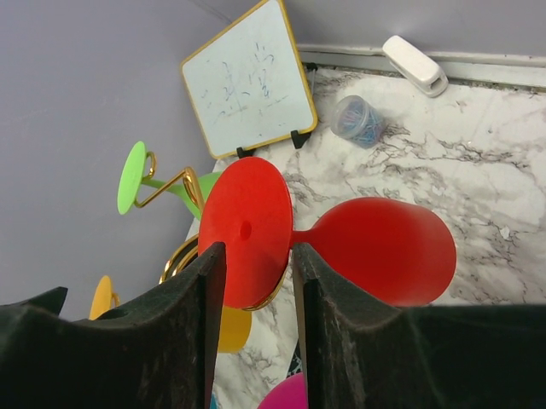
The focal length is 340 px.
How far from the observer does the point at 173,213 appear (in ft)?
2.689

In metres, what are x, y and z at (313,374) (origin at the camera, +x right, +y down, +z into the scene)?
(0.011, 0.047, 0.093)

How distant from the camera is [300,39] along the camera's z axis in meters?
0.623

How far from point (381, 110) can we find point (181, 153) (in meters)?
0.472

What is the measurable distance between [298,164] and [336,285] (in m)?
0.501

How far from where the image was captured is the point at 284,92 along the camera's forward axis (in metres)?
0.550

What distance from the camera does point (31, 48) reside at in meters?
0.561

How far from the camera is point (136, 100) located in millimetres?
681

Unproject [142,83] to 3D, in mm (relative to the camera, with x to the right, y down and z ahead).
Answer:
(-267, -249, 676)

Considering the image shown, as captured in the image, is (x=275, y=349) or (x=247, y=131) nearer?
(x=275, y=349)

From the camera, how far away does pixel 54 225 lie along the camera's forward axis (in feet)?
2.230

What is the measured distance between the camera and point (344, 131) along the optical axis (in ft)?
1.489

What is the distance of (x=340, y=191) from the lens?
1.660 ft

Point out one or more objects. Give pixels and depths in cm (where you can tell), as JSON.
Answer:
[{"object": "white marble table", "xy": [487, 170], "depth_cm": 36.5}, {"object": "opaque red wine glass", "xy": [384, 251]}, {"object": "white stapler", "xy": [415, 66], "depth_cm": 41.4}]

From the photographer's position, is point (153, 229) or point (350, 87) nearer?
point (350, 87)

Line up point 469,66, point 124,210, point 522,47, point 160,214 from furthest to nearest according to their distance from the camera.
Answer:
point 160,214 → point 469,66 → point 522,47 → point 124,210

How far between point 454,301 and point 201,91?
1.902 ft

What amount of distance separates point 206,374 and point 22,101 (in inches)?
26.58
